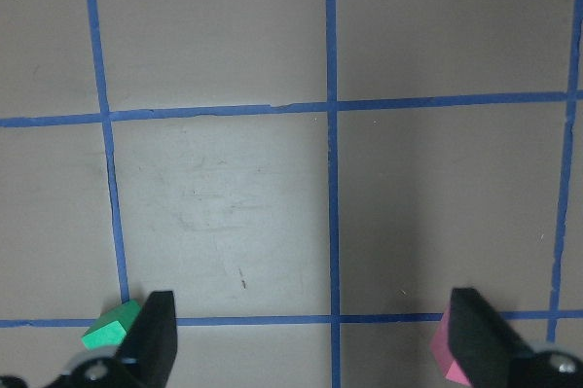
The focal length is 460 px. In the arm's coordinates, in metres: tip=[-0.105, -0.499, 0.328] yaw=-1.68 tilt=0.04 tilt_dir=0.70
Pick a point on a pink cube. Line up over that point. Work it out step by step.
Pink cube: pixel (439, 346)
Going straight down, the gripper lands at: (307, 168)
Offset right in the picture ≈ 0.143 m
Offset up in the picture ≈ -0.196 m
Picture right, in the arm's axes = (cos(yaw), sin(yaw)) = (cos(-1.68), sin(-1.68)) = (-0.109, -0.994)
Picture up, in the arm's axes = (-sin(yaw), cos(yaw)) = (0.994, -0.109)
Move = offset right × picture right + offset up × picture up = 0.143 × (-0.109, -0.994) + (-0.196) × (0.994, -0.109) = (-0.210, -0.121) m
Goal = tip + move = (-0.105, -0.499) + (-0.210, -0.121) = (-0.315, -0.620) m
Length of the move = √((-0.210)² + (-0.121)²) = 0.242 m
Already lined up (within 0.02 m)? 0.242 ≥ 0.02, so no
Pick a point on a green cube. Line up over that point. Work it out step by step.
Green cube: pixel (110, 329)
Going straight down, the gripper lands at: (307, 168)
Offset right in the picture ≈ -0.212 m
Offset up in the picture ≈ -0.168 m
Picture right, in the arm's axes = (cos(yaw), sin(yaw)) = (cos(-1.68), sin(-1.68)) = (-0.109, -0.994)
Picture up, in the arm's axes = (-sin(yaw), cos(yaw)) = (0.994, -0.109)
Move = offset right × picture right + offset up × picture up = -0.212 × (-0.109, -0.994) + (-0.168) × (0.994, -0.109) = (-0.144, 0.229) m
Goal = tip + move = (-0.105, -0.499) + (-0.144, 0.229) = (-0.249, -0.270) m
Length of the move = √((-0.144)² + 0.229²) = 0.271 m
Already lined up (within 0.02 m)? 0.271 ≥ 0.02, so no
